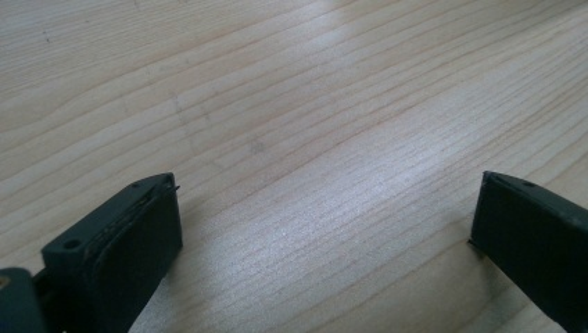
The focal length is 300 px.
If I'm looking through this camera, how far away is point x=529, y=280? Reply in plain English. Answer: It's about 6.9 centimetres away.
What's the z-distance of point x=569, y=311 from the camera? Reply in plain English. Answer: Looks like 6.1 centimetres.
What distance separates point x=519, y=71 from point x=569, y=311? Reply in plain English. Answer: I'd say 10.4 centimetres.
